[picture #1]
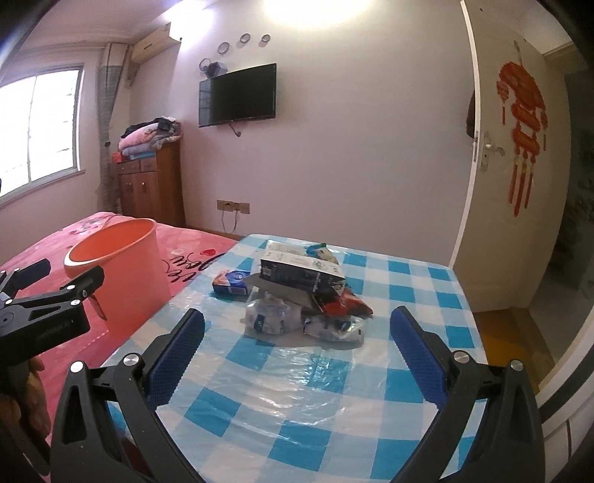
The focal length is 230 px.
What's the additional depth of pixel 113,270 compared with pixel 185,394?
around 4.7 centimetres
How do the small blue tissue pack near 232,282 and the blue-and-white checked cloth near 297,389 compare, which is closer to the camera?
the blue-and-white checked cloth
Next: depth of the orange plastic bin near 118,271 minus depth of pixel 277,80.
around -103.2 centimetres
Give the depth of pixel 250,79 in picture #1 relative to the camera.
around 128.1 centimetres
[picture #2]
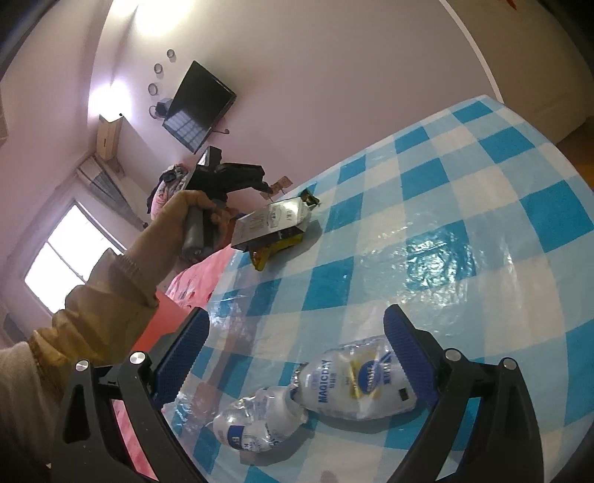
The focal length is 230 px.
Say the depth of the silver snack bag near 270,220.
around 33.6 centimetres
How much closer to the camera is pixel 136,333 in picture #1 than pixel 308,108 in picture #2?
92.3 centimetres
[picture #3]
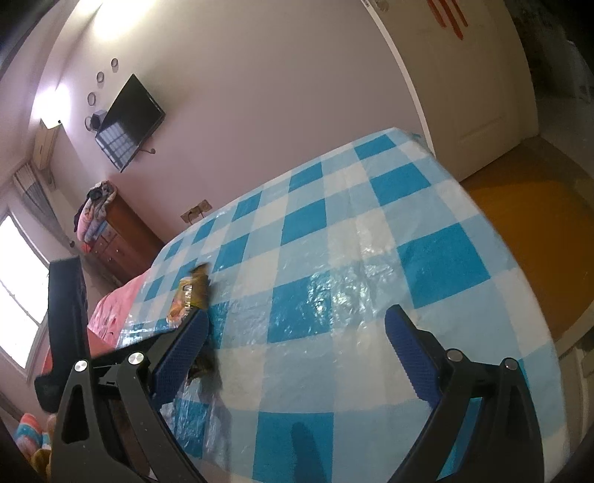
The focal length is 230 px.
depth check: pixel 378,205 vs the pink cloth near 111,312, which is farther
the pink cloth near 111,312
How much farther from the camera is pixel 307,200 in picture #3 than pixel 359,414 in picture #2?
17.9 centimetres
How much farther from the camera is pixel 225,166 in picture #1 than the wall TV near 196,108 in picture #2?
44.4 centimetres
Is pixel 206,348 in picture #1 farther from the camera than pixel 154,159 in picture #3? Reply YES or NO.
NO
